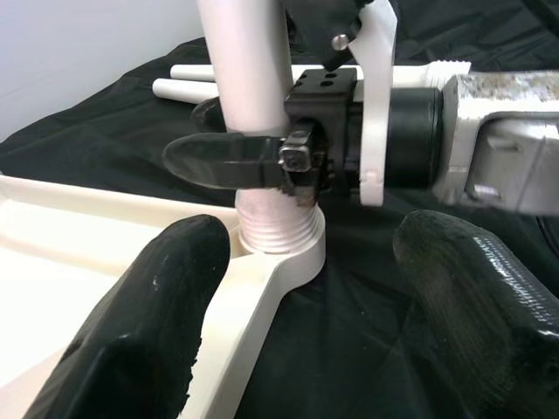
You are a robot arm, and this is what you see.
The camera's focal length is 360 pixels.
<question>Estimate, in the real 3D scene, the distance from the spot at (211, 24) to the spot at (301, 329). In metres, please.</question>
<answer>0.17</answer>
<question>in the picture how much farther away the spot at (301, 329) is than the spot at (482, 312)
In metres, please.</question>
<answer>0.15</answer>
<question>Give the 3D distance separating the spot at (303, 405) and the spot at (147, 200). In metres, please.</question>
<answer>0.18</answer>
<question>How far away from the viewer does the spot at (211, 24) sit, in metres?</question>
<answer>0.16</answer>
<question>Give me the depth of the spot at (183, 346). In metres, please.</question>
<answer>0.07</answer>
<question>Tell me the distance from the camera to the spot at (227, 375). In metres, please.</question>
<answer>0.17</answer>
